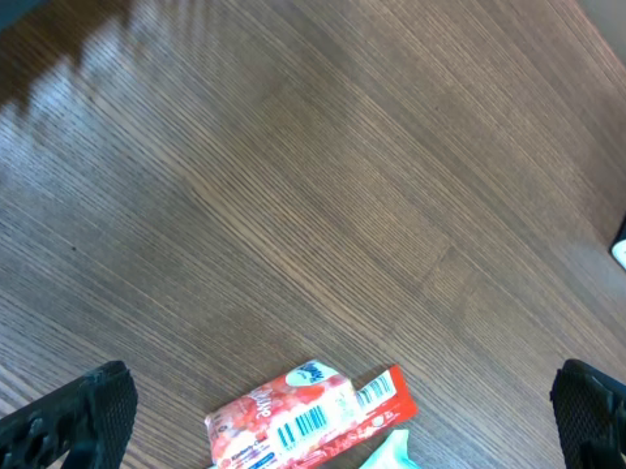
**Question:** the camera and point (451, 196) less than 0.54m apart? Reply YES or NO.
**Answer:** YES

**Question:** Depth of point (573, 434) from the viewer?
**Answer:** 84mm

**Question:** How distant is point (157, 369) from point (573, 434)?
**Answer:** 209mm

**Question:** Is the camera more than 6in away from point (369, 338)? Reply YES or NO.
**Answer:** YES

